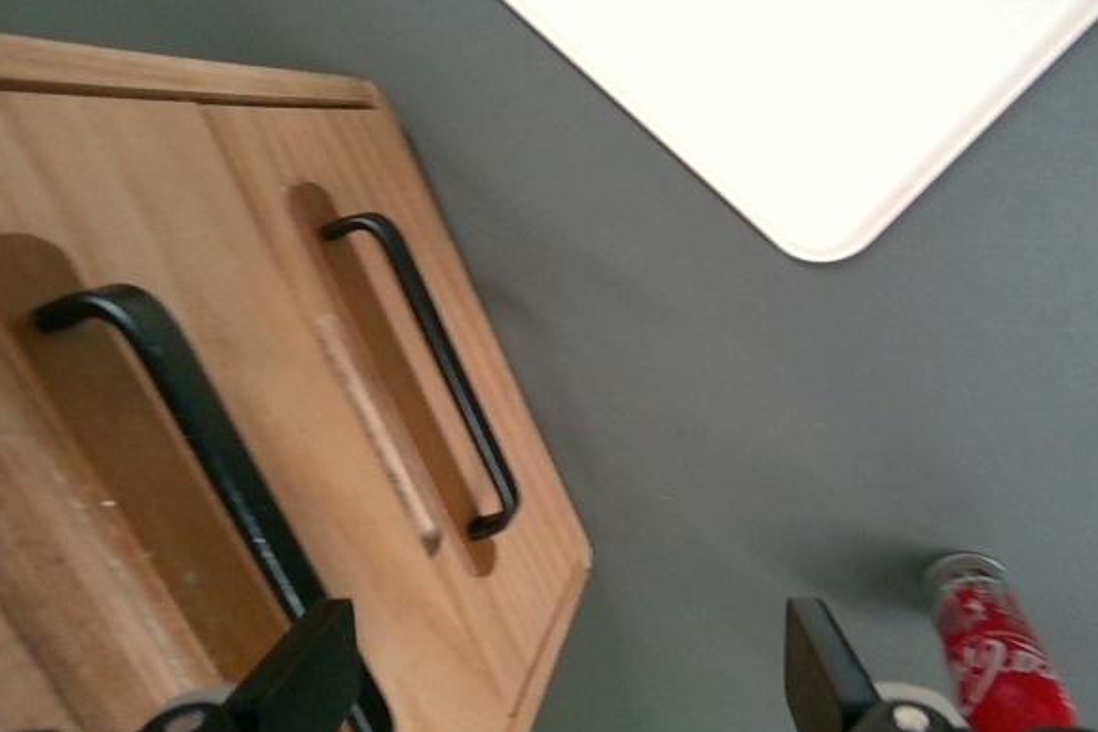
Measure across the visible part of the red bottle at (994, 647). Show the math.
Physical size: about 5.0 cm
Edges: (951, 671), (1030, 629)
Size in the image = sqrt((1030 - 951)^2 + (671 - 629)^2) = 89 px
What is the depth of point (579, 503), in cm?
51.7
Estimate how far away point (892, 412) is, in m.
0.45
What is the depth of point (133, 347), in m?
0.20
